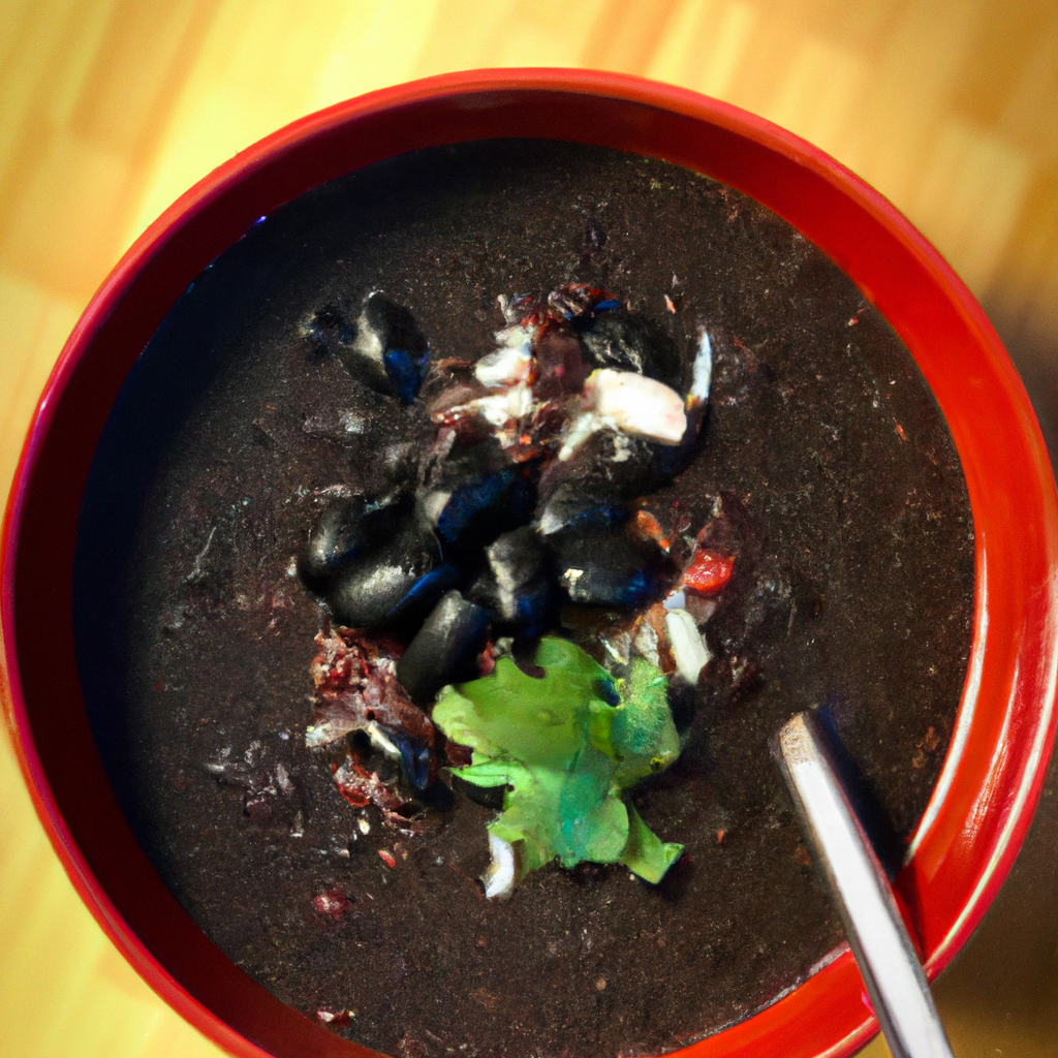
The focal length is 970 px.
What's the range from the camera to the chopped white onion located at (636,404)? Measure in metres.
Answer: 0.117 m
What's the range from the camera to the green garnish? Measure in metres.
Answer: 0.118 m
Quick check: width of the chopped white onion located at (636,404)? Measure in metres.
Answer: 0.007 m
Measure the green garnish located at (566,755) to the chopped white onion located at (636,404), straight line. Measure in metres.
Answer: 0.043 m
